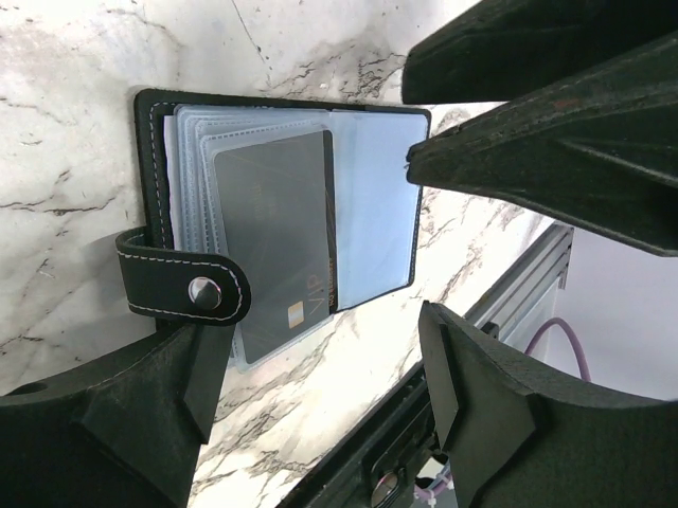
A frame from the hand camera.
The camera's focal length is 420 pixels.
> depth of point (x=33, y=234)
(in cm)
Point (x=33, y=234) sits about 11.4 centimeters away.
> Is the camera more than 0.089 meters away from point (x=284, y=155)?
yep
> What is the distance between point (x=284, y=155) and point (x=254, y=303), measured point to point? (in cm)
approx 5.7 centimeters
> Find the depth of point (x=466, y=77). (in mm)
125 millimeters, roughly.
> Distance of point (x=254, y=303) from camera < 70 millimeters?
nope
